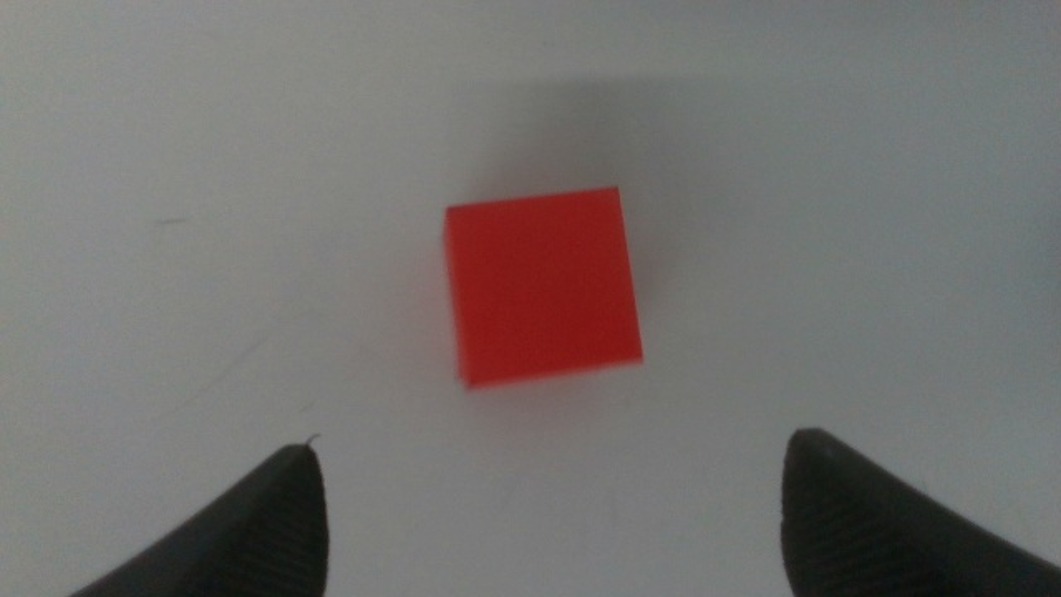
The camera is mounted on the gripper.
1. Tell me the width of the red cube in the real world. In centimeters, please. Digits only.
5.0
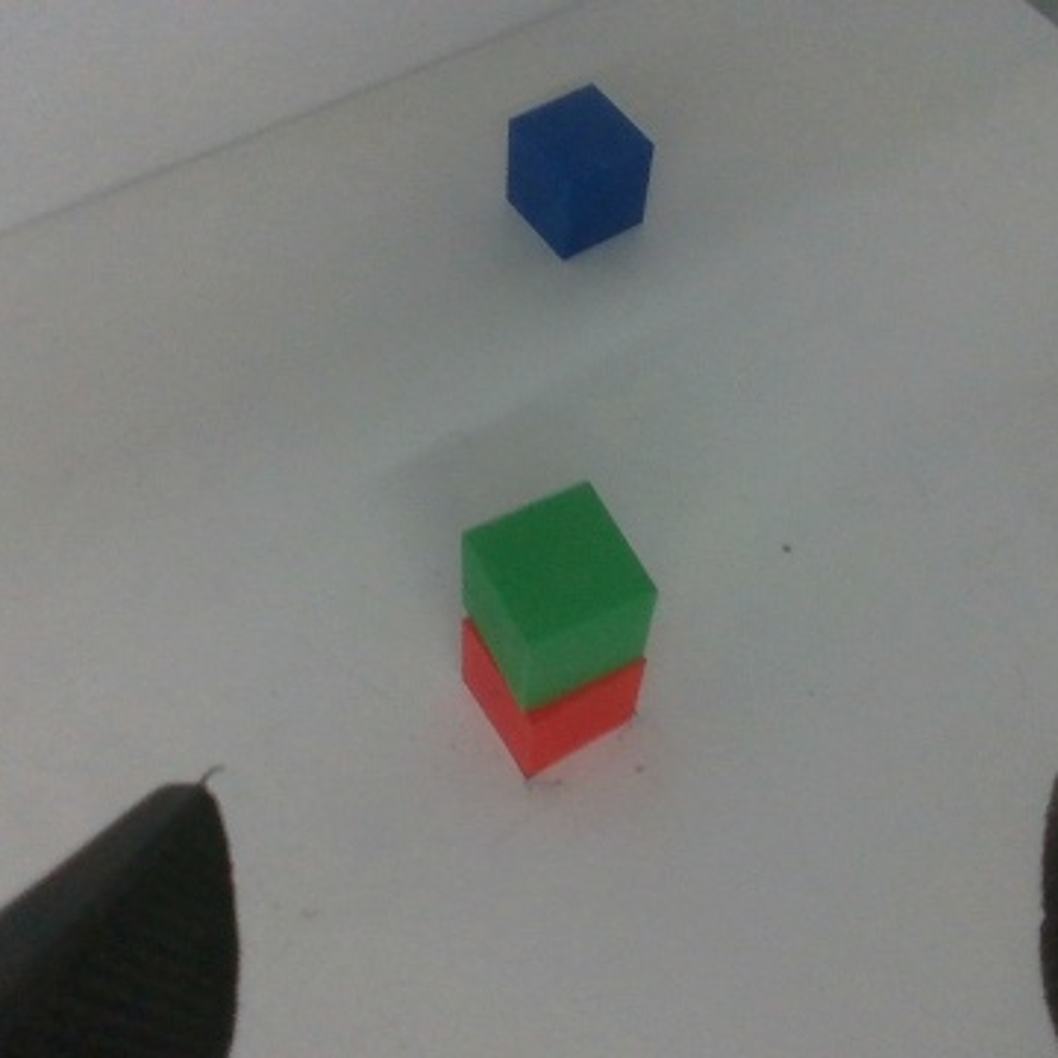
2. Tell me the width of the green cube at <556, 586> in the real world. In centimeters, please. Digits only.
6.0
